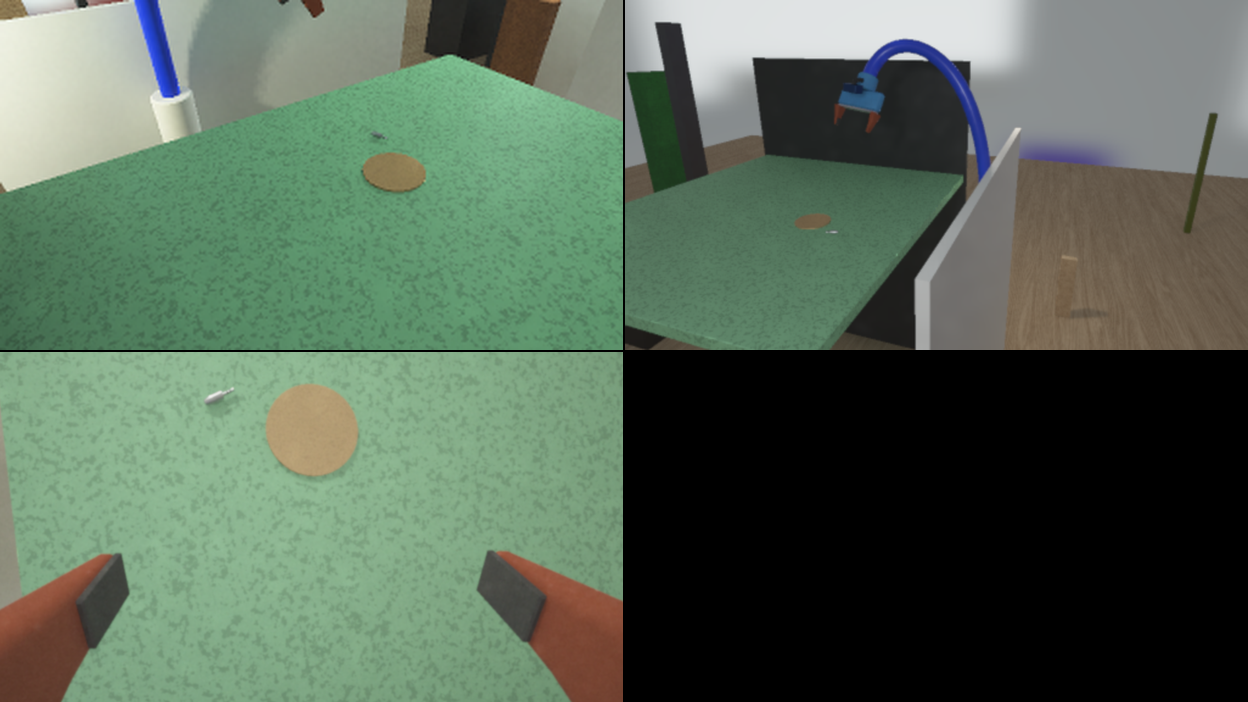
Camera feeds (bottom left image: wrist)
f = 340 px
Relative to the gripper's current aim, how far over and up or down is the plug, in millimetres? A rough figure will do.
left by 69, up by 24
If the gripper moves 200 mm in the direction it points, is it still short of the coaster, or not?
Yep.
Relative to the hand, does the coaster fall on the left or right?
right
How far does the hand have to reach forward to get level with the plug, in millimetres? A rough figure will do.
294
